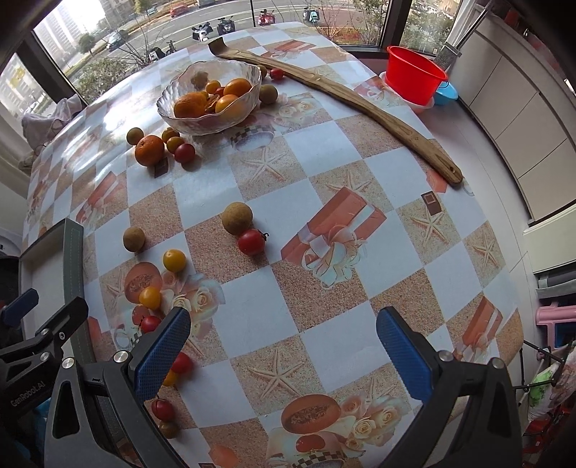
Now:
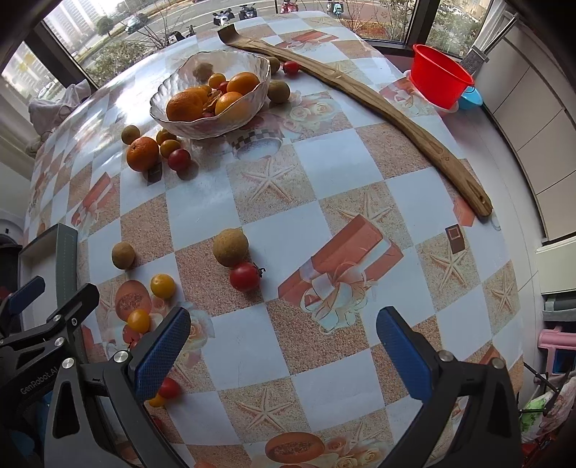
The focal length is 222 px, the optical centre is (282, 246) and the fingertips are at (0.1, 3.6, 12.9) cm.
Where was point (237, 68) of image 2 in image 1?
[230, 75]
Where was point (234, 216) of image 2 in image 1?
[238, 195]
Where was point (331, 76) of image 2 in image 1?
[312, 79]
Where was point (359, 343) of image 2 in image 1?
[358, 296]
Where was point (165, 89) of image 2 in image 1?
[168, 94]
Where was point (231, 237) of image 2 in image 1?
[238, 207]
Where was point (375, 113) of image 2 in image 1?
[351, 107]
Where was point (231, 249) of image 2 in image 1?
[238, 217]
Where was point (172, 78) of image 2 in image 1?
[173, 85]
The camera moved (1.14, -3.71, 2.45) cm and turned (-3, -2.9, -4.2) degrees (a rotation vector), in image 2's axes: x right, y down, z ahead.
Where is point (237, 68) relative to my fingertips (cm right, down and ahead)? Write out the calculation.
Same point in image 1: (230, 75)
Lens distortion: noticeable, but triangulation still works here
With the camera's turn undone = (230, 75) rotated by (3, 2.9, 4.2) degrees = (253, 54)
Shift in x = 253 - 237 = 16 px
Pixels from centre = 253 - 282 = -29 px
Depth = (focal length * move right - pixels from centre * move ahead) / shift = (222 * 1.14 - (-29) * 2.45) / 16 = (253.08 - (-71.05)) / 16 = 324.13 / 16 = 20.3 cm
Right of the camera ~ -5.5 cm
Down from the camera ~ -21.8 cm
From the fingertips = (right, down, depth) - fingertips = (-5.5, -21.8, 20.3) - (0.1, 3.6, 12.9) = (-5.6, -25.4, 7.4) cm
Would closing now pinch that exact spot? no
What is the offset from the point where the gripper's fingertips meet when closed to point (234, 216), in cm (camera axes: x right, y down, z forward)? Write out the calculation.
Same point in image 1: (238, 195)
Lens distortion: small
With the camera's turn undone = (238, 195) rotated by (3, 2.9, 4.2) degrees = (253, 180)
Shift in y = 180 - 216 = -36 px
Pixels from centre = 180 - 246 = -66 px
Depth = (focal length * move down - pixels from centre * move ahead) / shift = (222 * (-3.71) - (-66) * 2.45) / (-36) = (-823.62 - (-161.7)) / (-36) = -661.92 / (-36) = 18.4 cm
Right of the camera = (x - centre x) * depth / focal length = (234 - 282) * 18.4 / 222 = -4.0 cm
Down from the camera = (y - centre y) * depth / focal length = (216 - 246) * 18.4 / 222 = -2.5 cm
From the fingertips = (right, down, depth) - fingertips = (-4.0, -2.5, 18.4) - (0.1, 3.6, 12.9) = (-4.1, -6.1, 5.5) cm
Would closing now pinch that exact spot? no
